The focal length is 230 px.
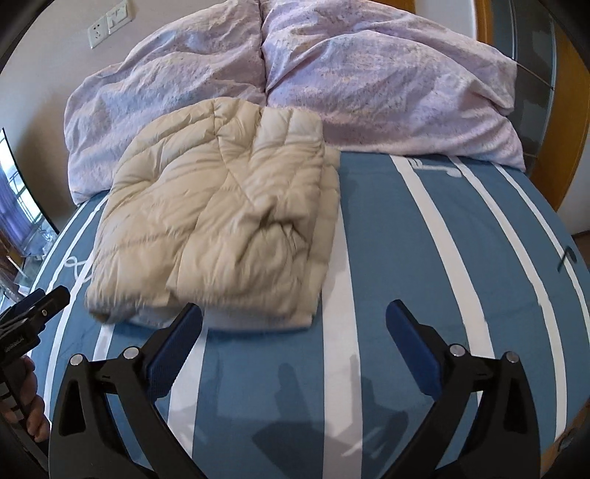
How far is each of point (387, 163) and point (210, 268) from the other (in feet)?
1.064

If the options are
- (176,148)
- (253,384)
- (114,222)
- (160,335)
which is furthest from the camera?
(176,148)

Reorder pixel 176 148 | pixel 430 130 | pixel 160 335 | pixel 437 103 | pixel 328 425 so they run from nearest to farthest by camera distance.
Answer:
pixel 160 335
pixel 328 425
pixel 176 148
pixel 437 103
pixel 430 130

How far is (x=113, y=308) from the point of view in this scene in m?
0.144

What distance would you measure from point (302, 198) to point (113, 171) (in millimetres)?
511

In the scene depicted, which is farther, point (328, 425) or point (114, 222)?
point (114, 222)

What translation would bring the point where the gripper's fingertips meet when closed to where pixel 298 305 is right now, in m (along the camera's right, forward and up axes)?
(0.002, 0.042, -0.015)

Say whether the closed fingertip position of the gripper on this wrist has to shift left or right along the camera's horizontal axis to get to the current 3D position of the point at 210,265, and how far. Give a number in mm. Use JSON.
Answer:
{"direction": "left", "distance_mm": 56}

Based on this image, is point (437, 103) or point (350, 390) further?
point (437, 103)

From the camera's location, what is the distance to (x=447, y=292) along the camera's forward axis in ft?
0.601

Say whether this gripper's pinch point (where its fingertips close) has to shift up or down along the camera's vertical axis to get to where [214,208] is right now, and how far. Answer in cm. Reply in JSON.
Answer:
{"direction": "up", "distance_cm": 6.1}

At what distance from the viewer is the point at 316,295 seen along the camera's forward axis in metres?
0.181

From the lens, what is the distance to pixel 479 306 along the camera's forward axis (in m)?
0.163

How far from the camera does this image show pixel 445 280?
0.629ft

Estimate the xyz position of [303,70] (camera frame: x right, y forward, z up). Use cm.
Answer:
(1.5, 31.5, 29.4)

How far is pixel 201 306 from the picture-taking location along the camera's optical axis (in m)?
0.141

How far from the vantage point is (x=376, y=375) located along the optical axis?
0.482 ft

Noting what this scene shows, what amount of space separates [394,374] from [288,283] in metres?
0.113

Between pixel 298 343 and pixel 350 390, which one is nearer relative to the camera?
pixel 350 390

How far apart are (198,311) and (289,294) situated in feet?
0.235

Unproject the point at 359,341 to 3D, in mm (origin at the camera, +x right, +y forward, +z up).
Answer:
(54, 169, -84)

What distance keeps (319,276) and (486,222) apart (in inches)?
10.08

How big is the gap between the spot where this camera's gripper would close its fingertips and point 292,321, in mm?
53

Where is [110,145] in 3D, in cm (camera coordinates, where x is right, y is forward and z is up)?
(-43.7, 37.3, 22.4)

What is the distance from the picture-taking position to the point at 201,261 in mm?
142

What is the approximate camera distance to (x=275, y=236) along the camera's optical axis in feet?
0.529
